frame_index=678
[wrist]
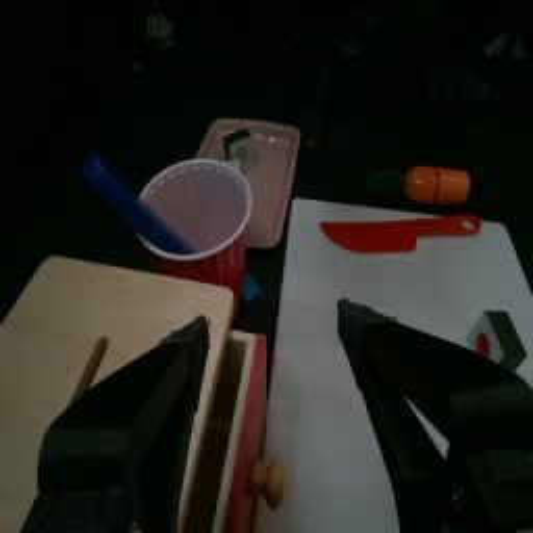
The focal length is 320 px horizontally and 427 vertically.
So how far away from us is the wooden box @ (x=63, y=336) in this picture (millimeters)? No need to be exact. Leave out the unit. 186
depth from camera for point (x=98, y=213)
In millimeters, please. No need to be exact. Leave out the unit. 393
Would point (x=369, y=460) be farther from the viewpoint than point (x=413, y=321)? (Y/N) N
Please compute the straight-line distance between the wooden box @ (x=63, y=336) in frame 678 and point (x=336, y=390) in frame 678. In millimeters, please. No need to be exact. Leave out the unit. 201
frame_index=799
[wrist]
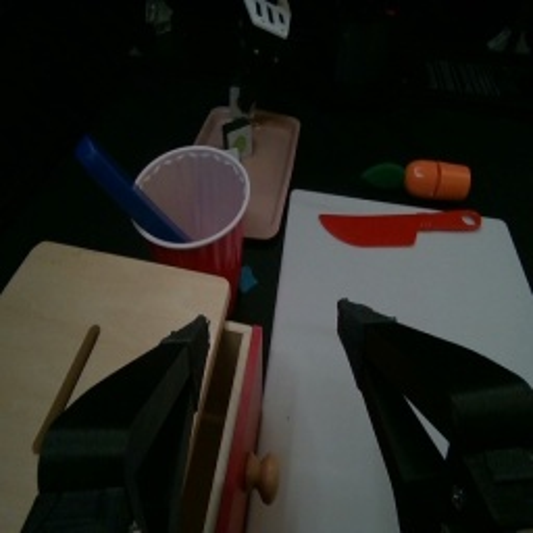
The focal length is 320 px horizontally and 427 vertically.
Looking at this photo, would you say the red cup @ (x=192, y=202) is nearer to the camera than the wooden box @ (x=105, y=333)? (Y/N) N
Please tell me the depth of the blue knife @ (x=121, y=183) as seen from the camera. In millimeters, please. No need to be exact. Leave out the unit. 202
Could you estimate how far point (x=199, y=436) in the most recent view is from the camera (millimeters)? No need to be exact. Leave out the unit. 240
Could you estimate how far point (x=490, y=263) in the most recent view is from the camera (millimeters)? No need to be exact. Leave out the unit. 328
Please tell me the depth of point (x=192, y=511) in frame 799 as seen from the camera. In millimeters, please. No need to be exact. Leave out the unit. 217
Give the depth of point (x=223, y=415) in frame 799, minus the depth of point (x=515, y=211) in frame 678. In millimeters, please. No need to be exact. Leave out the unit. -133
